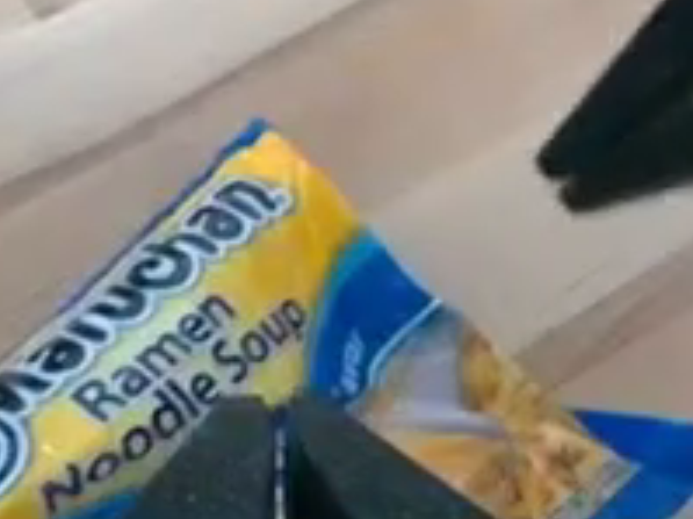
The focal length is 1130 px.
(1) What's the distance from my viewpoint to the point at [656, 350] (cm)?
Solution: About 25.8 cm
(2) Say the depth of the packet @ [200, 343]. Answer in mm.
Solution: About 205 mm
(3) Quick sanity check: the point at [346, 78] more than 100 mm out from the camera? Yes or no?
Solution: Yes
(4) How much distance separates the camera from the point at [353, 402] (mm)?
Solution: About 212 mm
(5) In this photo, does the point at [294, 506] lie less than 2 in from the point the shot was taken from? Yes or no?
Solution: No
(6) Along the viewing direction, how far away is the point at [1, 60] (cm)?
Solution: About 26.5 cm
